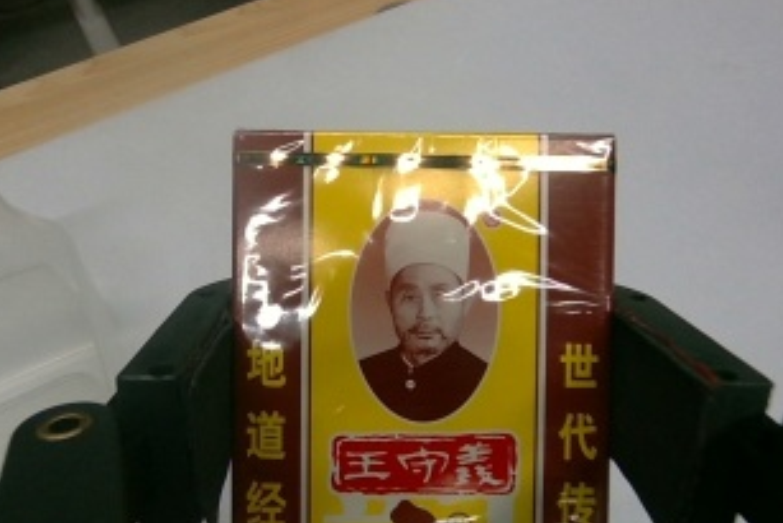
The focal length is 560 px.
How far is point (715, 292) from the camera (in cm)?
26.1
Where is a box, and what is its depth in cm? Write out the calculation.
Pixel: (422, 264)
Opposite edges: (236, 360), (606, 363)
Apparent size = sqrt((606 - 236)^2 + (363 - 360)^2) = 370 px
True size: about 5.1 cm
Depth = focal length * true size / apparent size = 560 * 5.1 / 370 = 7.7 cm
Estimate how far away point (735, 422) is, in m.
0.062
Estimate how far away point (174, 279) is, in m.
0.264
